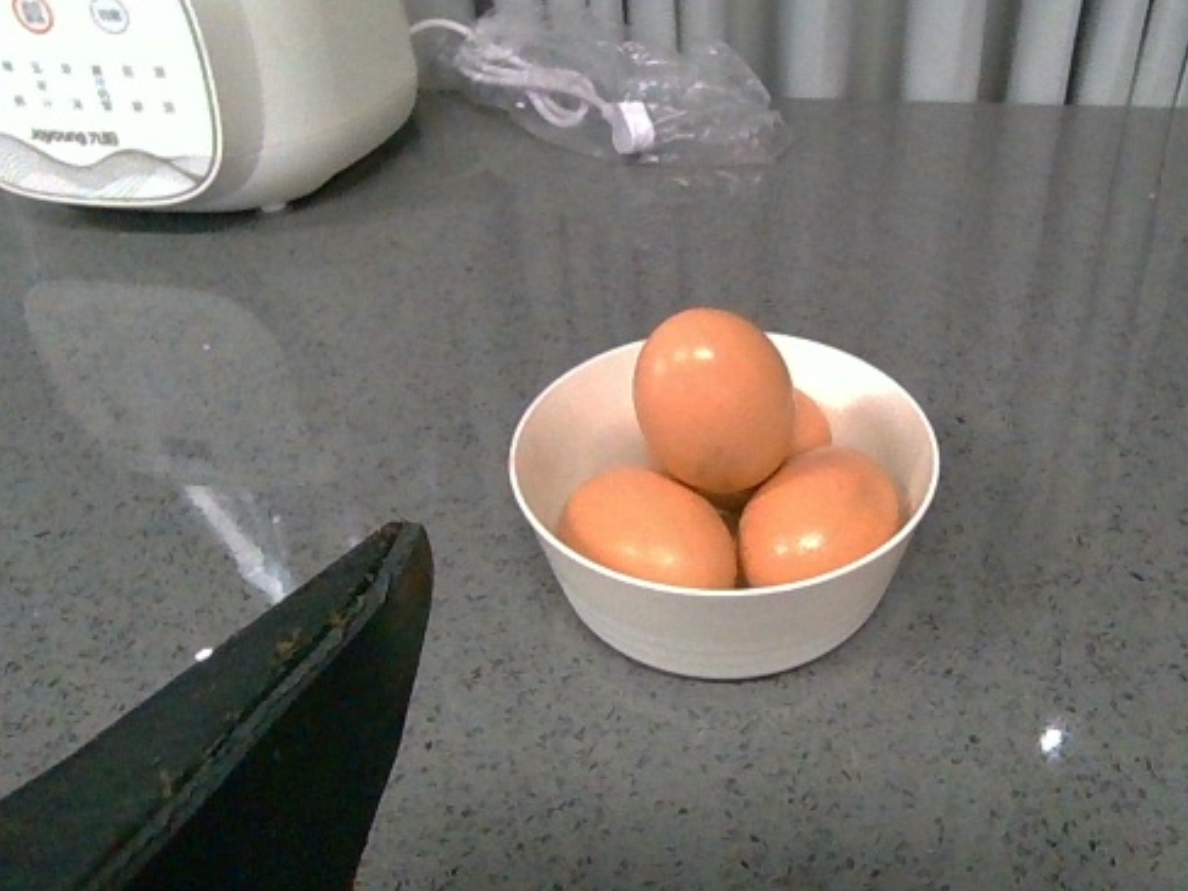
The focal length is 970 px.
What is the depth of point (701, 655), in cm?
24.8
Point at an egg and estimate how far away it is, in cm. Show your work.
Position in the image: (830, 506)
Edge pixels: (738, 538), (893, 486)
Span in pixels = sqrt((893 - 738)^2 + (538 - 486)^2) = 163 px
True span ≈ 4.5 cm
Depth = focal length * true span / span in pixels = 970 * 4.5 / 163 = 26.8 cm
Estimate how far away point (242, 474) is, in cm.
33.2
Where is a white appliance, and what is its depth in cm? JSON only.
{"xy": [179, 30], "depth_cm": 43.2}
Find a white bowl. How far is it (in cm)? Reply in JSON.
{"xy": [574, 433], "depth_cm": 29.6}
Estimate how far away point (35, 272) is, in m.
0.460
